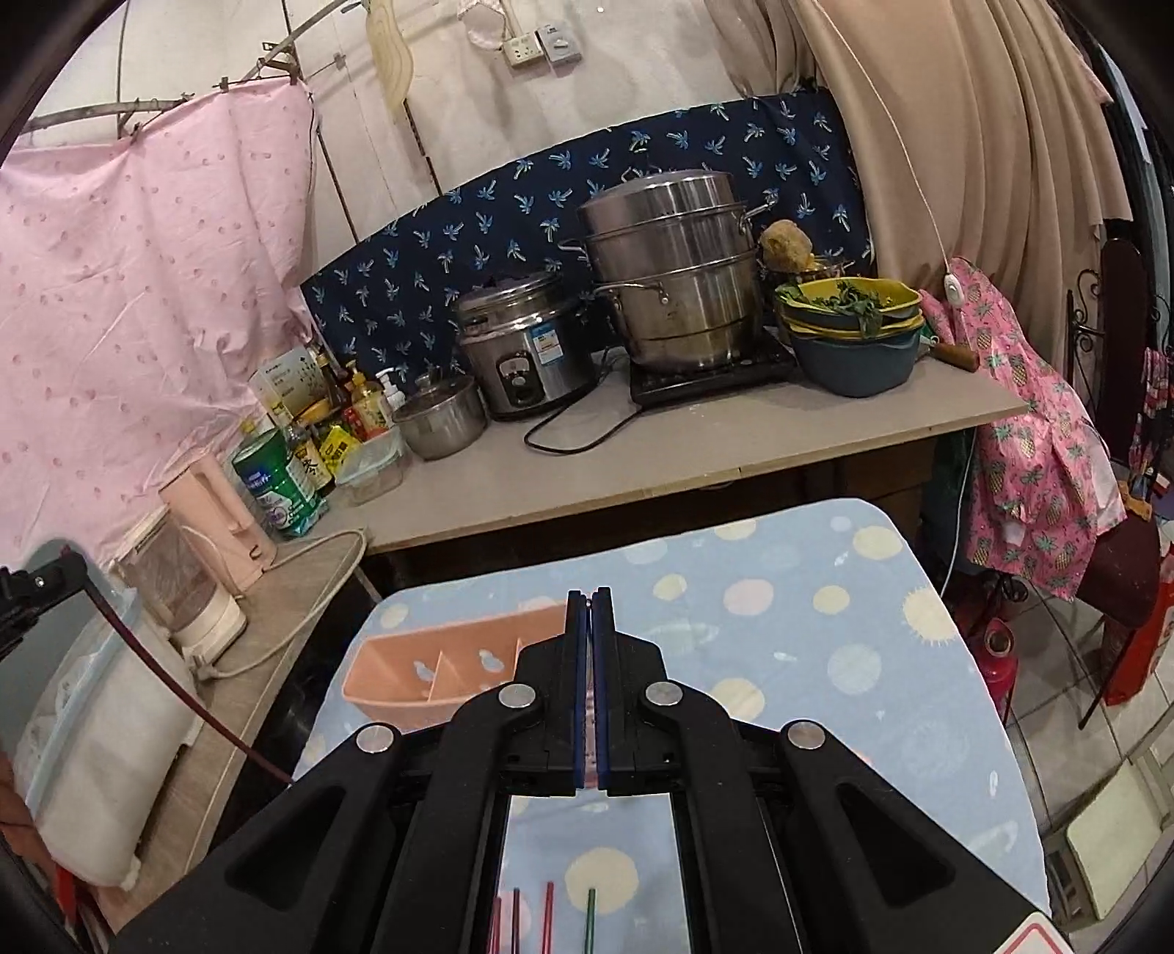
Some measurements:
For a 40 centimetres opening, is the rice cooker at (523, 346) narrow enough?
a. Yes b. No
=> a.
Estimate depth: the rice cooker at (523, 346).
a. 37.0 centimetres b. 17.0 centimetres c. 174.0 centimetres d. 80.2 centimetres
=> d.
